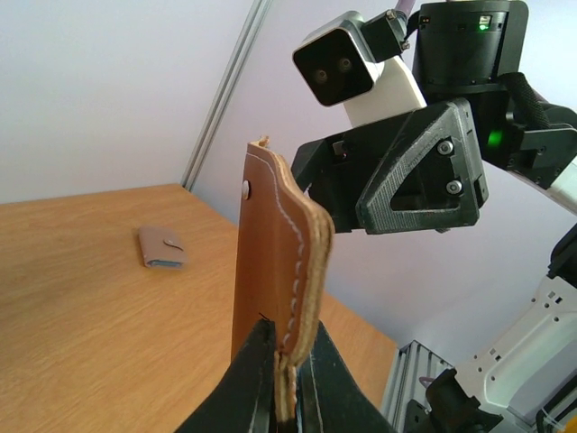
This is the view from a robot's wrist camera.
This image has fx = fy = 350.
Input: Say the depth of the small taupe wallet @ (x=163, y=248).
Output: 26.0 in
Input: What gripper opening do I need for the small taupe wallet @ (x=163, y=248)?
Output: 3.1 in
